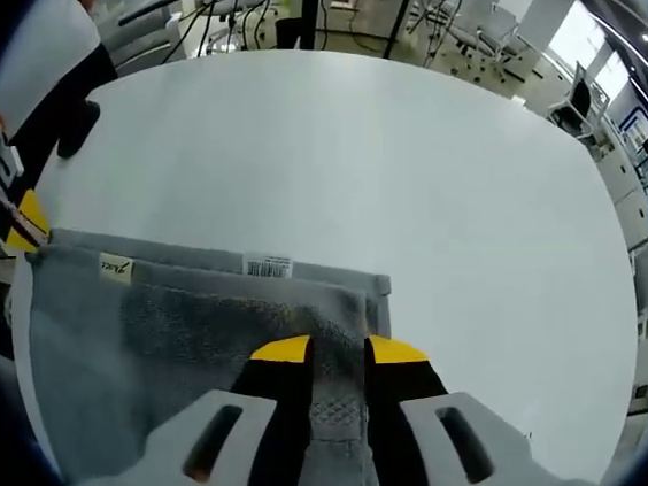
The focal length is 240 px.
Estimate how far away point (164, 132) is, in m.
0.183
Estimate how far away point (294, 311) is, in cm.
13.8
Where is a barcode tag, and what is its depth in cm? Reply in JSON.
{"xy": [257, 263], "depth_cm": 14.8}
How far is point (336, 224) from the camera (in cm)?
16.6
